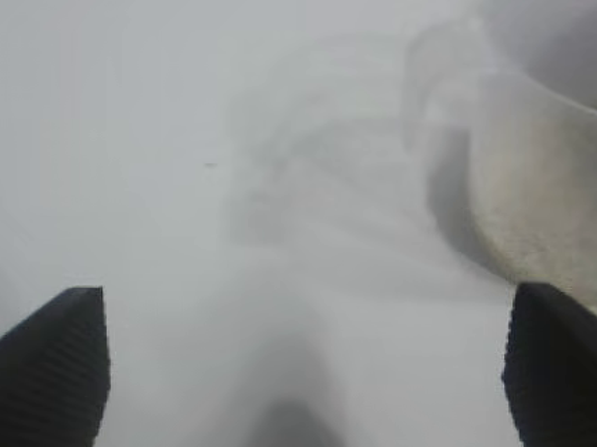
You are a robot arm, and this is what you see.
**Question:** The spot at 586,89: less than 9.6cm from camera?
Options: Yes | No
**Answer:** No

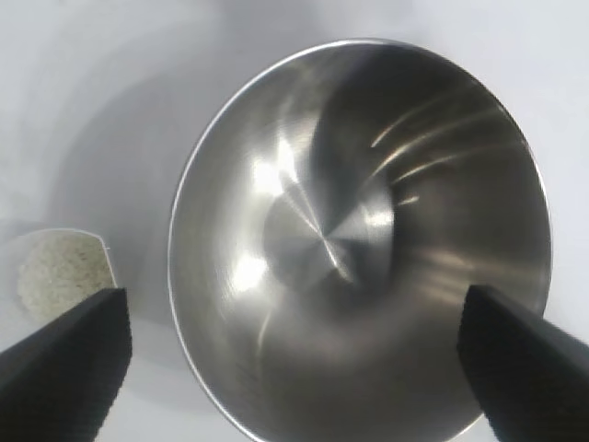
**Question:** The spot at 171,372: less than 50cm from camera?
Options: No | Yes
**Answer:** Yes

